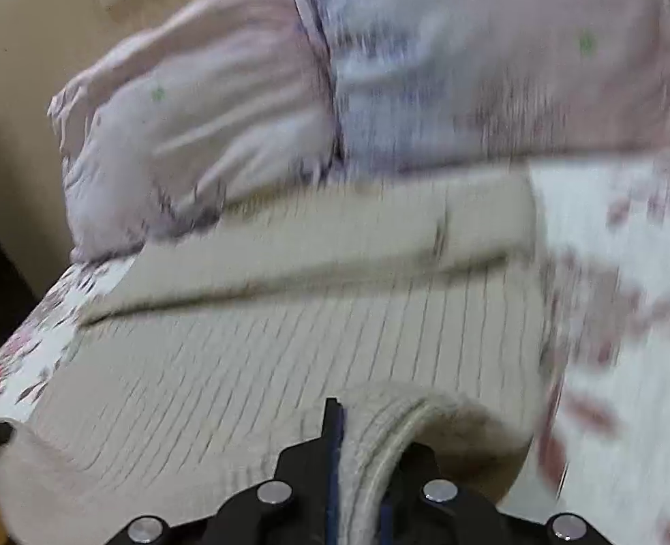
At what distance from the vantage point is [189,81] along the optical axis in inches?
18.87

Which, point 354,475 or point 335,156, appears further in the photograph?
point 335,156

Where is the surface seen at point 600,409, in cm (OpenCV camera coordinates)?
(13.7, 6.8, 17.6)

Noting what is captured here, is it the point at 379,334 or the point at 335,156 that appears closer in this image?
the point at 379,334

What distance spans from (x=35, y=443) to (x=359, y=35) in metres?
0.530

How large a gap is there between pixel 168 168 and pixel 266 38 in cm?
21.5

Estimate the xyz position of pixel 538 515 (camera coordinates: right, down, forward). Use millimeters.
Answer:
(87, 104, 143)

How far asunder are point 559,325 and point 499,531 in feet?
0.672

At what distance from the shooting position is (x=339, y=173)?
0.521m

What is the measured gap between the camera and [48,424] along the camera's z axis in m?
0.312

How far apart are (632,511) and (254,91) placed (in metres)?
0.541

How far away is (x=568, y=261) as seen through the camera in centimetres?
27.8

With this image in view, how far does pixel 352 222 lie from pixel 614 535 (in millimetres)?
361

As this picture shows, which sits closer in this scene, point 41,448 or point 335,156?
point 41,448

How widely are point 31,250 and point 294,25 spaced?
96.2 centimetres

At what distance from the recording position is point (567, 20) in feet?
1.066

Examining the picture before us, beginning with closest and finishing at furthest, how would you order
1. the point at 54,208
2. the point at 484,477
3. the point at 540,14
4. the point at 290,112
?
1. the point at 484,477
2. the point at 540,14
3. the point at 290,112
4. the point at 54,208

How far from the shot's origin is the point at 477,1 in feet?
1.164

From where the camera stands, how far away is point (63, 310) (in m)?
0.577

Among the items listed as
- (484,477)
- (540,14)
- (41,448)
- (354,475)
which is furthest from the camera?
(540,14)

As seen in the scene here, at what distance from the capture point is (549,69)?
35.8 cm

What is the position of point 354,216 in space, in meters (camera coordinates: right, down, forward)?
(0.020, -0.059, 0.441)

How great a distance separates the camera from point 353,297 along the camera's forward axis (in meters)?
0.322
